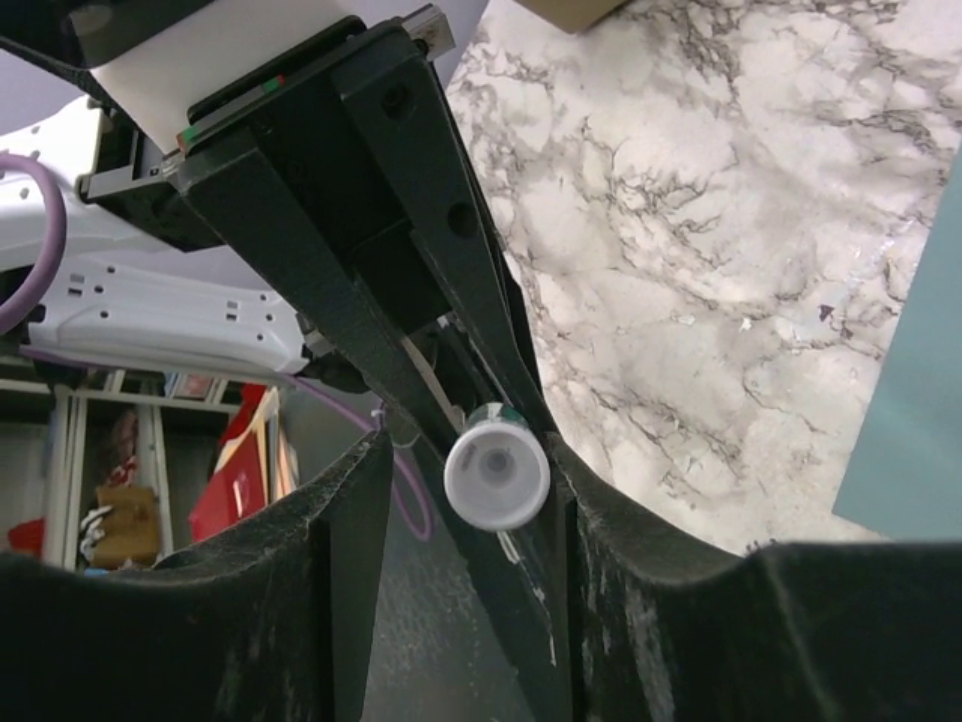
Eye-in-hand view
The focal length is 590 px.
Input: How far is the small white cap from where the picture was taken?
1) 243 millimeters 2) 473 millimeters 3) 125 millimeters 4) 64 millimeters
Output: 3) 125 millimeters
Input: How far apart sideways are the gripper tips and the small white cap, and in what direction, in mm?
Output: 8 millimeters to the right.
